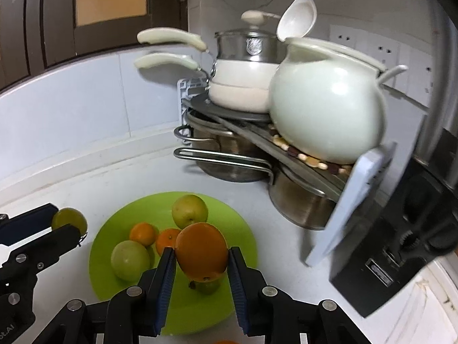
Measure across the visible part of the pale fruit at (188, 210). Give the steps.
Actual size ≈ 4.8 cm
Opposite edges: (172, 215), (206, 205)
Size in pixels = √((206 - 172)² + (215 - 205)²) = 35 px
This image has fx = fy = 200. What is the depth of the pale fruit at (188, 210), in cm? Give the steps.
Depth = focal length · actual size / size in pixels = 200 · 4.8 / 35 = 27.4 cm
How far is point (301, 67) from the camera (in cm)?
15.6
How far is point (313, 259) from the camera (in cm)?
21.7
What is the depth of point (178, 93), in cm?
40.4
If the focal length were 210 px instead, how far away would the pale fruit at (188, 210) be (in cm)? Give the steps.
Depth = focal length · actual size / size in pixels = 210 · 4.8 / 35 = 28.8 cm
